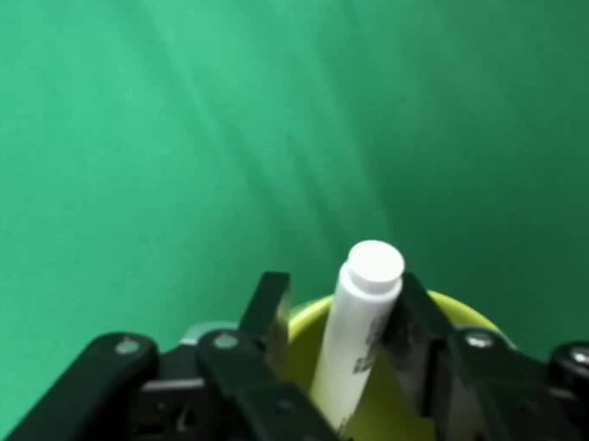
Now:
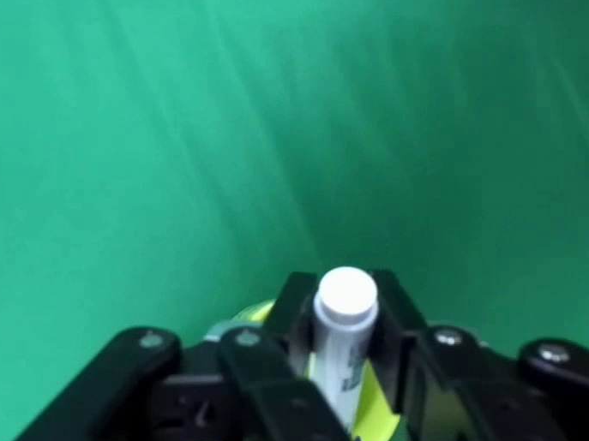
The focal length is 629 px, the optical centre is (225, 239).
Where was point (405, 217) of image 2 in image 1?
[523, 180]
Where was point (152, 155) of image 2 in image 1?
[150, 97]
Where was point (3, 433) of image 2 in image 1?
out of view
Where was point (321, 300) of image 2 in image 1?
moved
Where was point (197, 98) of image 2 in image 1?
[214, 14]
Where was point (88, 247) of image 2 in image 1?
[60, 228]
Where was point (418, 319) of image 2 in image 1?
on the gripper
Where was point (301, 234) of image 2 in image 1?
[368, 206]
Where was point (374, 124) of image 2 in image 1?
[472, 45]
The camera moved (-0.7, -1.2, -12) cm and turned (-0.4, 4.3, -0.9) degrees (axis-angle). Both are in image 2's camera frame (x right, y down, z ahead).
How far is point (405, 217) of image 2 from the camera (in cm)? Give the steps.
In image 1: (523, 180)
Lens distortion: small
With the camera's turn undone = (523, 180) rotated by (0.4, -4.3, 0.9) degrees = (468, 182)
Disparity in x = 468 - 405 = 63 px
Pixels from centre = 468 - 225 = 243 px
Depth = (focal length × move right - pixels from centre × move ahead) / disparity = (629 × (-0.7) - 243 × (-12)) / 63 = (-440.3 - (-2916)) / 63 = 2475.7 / 63 = 39.3 cm
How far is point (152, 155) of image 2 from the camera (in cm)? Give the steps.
In image 1: (150, 97)
Lens distortion: small
With the camera's turn undone = (150, 97) rotated by (0.4, -4.3, 0.9) degrees = (104, 89)
Disparity in y = 89 - 155 = -66 px
Pixels from centre = 89 - 239 = -150 px
Depth = (focal length × move down - pixels from centre × move ahead) / disparity = (629 × (-1.2) - (-150) × (-12)) / (-66) = (-754.8 - 1800) / (-66) = -2554.8 / (-66) = 38.7 cm
